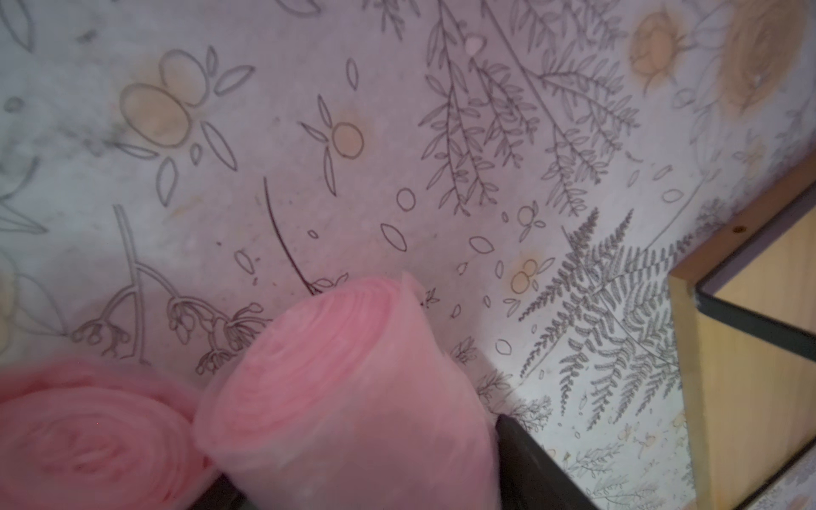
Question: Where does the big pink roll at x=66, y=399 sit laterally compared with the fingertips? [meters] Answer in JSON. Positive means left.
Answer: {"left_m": 0.080}

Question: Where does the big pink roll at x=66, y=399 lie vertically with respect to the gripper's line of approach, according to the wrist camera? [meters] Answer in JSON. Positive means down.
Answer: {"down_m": -0.030}

